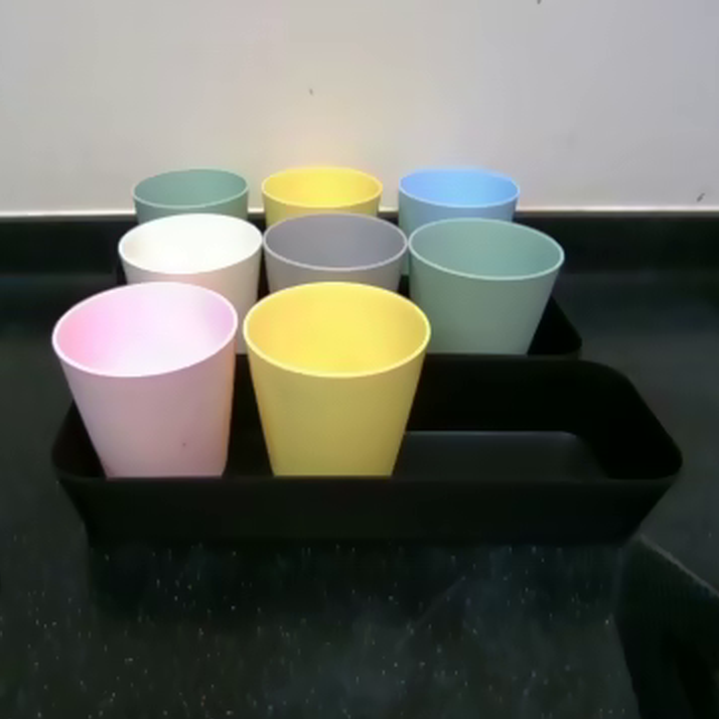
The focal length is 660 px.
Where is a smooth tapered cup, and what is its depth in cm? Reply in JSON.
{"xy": [476, 250], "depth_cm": 36.1}
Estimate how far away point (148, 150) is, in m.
0.461
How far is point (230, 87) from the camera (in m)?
0.437
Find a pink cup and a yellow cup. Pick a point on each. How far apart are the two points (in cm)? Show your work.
Pink cup: pixel (146, 335), depth ≈ 29.9 cm
Yellow cup: pixel (337, 333), depth ≈ 30.1 cm
Difference in the image plane ≈ 8.8 cm
Depth difference = 30.1 - 29.9 = 0.2 cm
Straight-line distance = √(difference in the image plane² + depth difference²) = √(8.8² + 0.2²) = 8.8 cm
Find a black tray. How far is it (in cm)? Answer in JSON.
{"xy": [538, 460], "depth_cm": 32.4}
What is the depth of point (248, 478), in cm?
26.0
